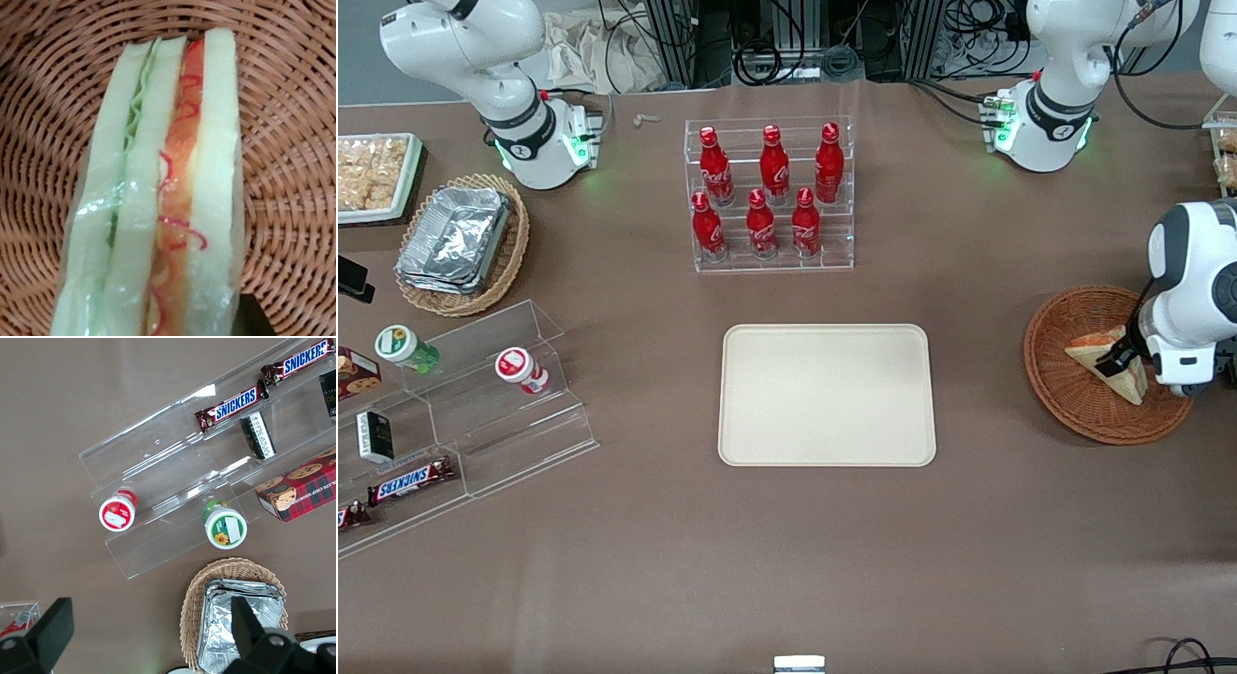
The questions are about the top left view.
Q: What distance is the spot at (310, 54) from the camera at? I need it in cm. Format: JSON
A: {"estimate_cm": 18.6}
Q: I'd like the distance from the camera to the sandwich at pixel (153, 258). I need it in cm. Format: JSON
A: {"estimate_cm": 12.7}
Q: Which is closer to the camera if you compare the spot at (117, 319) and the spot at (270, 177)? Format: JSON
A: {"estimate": "spot at (117, 319)"}
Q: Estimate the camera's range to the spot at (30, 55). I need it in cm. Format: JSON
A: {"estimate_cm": 20.3}
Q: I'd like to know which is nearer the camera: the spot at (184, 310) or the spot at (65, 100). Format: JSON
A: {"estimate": "spot at (184, 310)"}
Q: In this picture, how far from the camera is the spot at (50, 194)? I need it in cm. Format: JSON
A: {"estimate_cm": 21.8}
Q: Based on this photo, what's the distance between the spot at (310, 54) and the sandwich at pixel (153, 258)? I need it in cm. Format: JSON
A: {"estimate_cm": 11.3}
